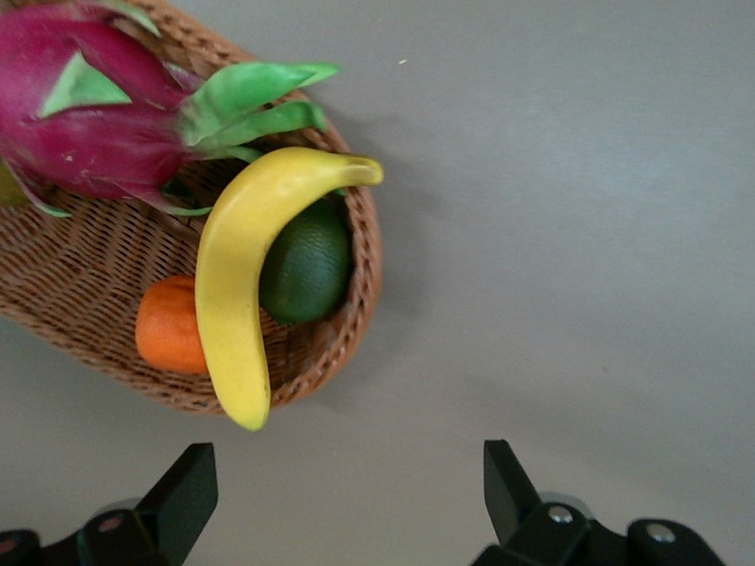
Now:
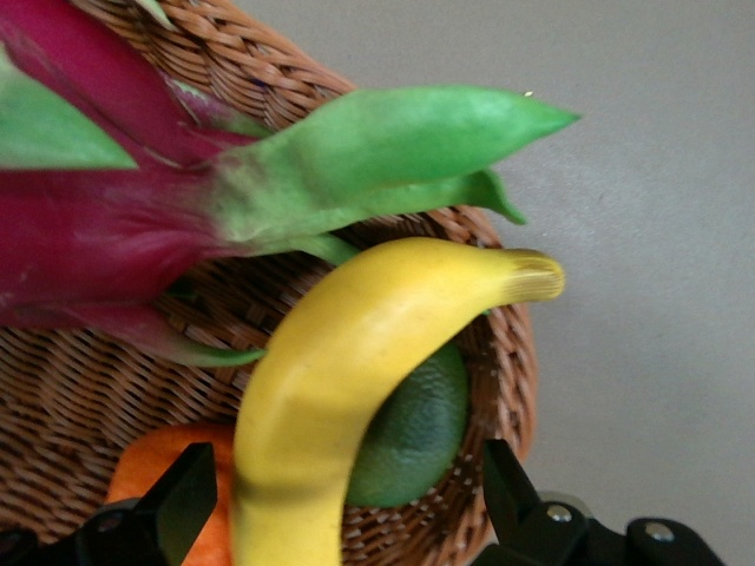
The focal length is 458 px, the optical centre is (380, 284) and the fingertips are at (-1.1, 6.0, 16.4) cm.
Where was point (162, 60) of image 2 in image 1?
[165, 53]
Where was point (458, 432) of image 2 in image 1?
[335, 272]
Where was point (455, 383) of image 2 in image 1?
[333, 241]
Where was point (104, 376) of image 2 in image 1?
[142, 252]
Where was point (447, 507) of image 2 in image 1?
[334, 325]
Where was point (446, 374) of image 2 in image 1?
[326, 235]
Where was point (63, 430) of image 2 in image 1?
[119, 286]
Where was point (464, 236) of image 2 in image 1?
[328, 149]
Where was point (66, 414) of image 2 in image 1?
[121, 276]
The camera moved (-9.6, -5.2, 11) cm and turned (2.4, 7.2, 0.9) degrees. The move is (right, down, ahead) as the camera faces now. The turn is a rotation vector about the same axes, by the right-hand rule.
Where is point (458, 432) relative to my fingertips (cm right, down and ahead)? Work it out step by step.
In image 1: (335, 272)
Lens distortion: small
With the camera's turn undone = (335, 272) rotated by (-2.4, -7.2, -0.9) degrees = (276, 292)
Disparity in x = 276 - 458 = -182 px
Pixels from centre = 276 - 380 = -104 px
Depth = (focal length * move right - pixels from centre * move ahead) / disparity = (458 * (-9.6) - (-104) * 11) / (-182) = (-4396.8 - (-1144)) / (-182) = -3252.8 / (-182) = 17.9 cm
Right of the camera = (x - centre x) * depth / focal length = (458 - 380) * 17.9 / 458 = 3.0 cm
Down from the camera = (y - centre y) * depth / focal length = (432 - 284) * 17.9 / 458 = 5.8 cm
Offset = (right, down, depth) - fingertips = (3.0, 5.8, 17.9) - (-1.1, 6.0, 16.4) = (4.1, -0.2, 1.5) cm
Between the fingers? maybe
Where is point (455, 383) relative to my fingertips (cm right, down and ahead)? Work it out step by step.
In image 1: (333, 241)
Lens distortion: small
With the camera's turn undone = (333, 241) rotated by (-2.4, -7.2, -0.9) degrees = (273, 261)
Disparity in x = 273 - 455 = -182 px
Pixels from centre = 273 - 380 = -107 px
Depth = (focal length * move right - pixels from centre * move ahead) / disparity = (458 * (-9.6) - (-107) * 11) / (-182) = (-4396.8 - (-1177)) / (-182) = -3219.8 / (-182) = 17.7 cm
Right of the camera = (x - centre x) * depth / focal length = (455 - 380) * 17.7 / 458 = 2.9 cm
Down from the camera = (y - centre y) * depth / focal length = (383 - 284) * 17.7 / 458 = 3.8 cm
Offset = (right, down, depth) - fingertips = (2.9, 3.8, 17.7) - (-1.1, 6.0, 16.4) = (4.0, -2.2, 1.3) cm
Between the fingers? no
